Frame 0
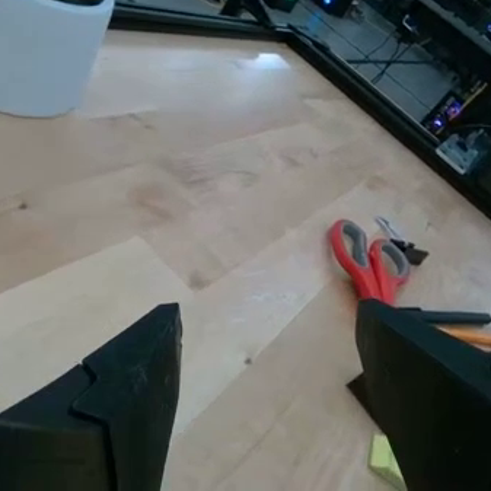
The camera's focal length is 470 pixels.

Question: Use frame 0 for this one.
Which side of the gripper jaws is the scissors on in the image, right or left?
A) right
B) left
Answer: A

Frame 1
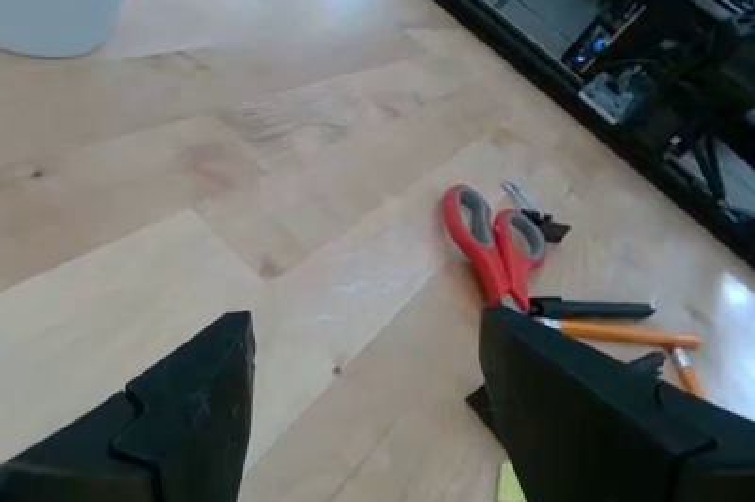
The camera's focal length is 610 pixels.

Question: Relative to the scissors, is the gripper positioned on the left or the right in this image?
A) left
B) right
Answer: A

